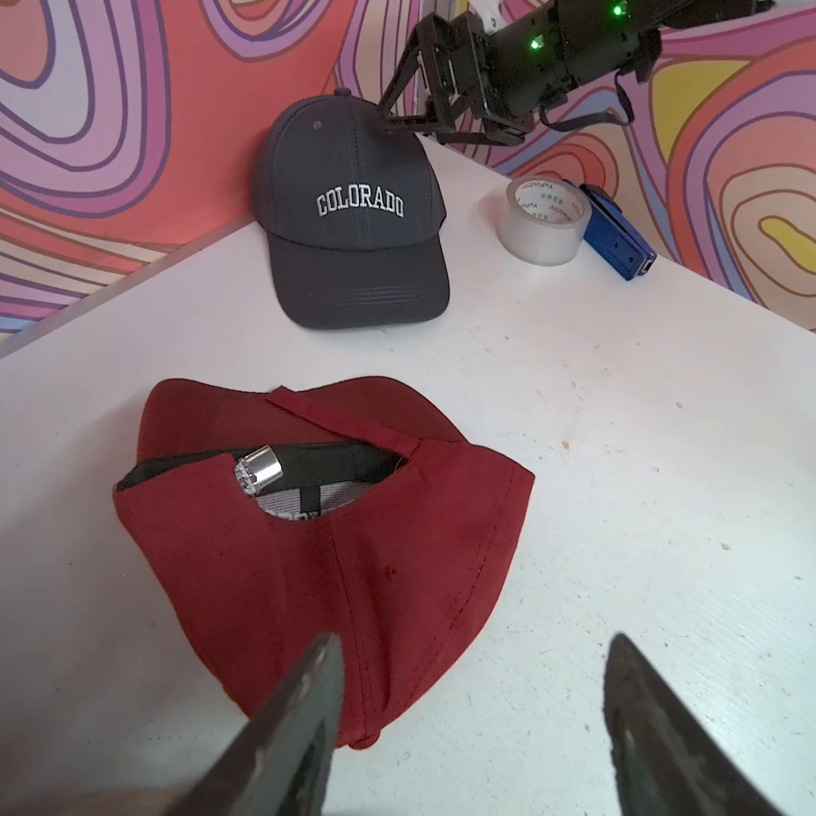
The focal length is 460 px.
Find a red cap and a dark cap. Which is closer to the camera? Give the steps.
Red cap: at (390, 573), depth ≈ 24.1 cm
Dark cap: at (349, 211), depth ≈ 40.9 cm
Depths: 24.1 < 40.9
Answer: red cap
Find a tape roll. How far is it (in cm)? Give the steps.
Location: (549, 208)
Opposite edges: (503, 213), (585, 229)
Size in the image = √((585 - 503)² + (229 - 213)²) = 84 px
True size ≈ 8.9 cm
Distance from the camera = focal length × true size / size in the image = 460 × 8.9 / 84 = 48.7 cm
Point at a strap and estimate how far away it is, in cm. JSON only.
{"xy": [336, 420], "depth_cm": 30.8}
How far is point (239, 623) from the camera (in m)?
0.209
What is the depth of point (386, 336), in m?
0.413
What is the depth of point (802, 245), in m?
0.542
